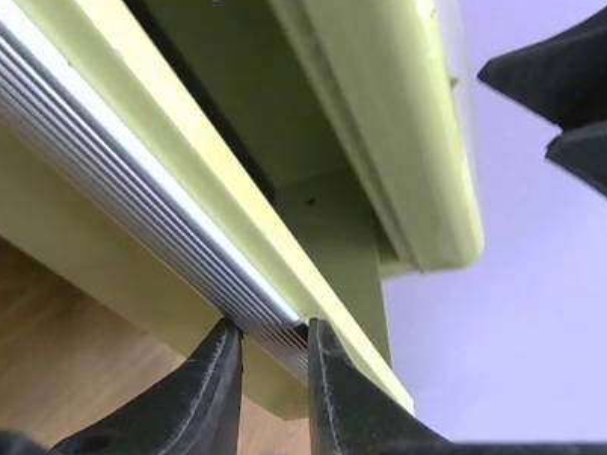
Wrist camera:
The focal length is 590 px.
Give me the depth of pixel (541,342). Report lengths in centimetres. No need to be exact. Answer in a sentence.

Measured from the camera, pixel (541,342) is 79 cm away.

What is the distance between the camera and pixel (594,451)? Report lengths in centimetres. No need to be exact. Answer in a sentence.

Pixel (594,451) has a depth from the camera of 3 cm.

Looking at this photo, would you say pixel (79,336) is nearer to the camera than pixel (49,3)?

no

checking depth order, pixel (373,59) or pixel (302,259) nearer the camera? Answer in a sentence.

Weighing pixel (373,59) against pixel (302,259) for camera distance, the nearer is pixel (302,259).

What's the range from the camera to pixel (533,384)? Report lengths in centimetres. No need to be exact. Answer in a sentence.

The camera sees pixel (533,384) at a depth of 81 cm.

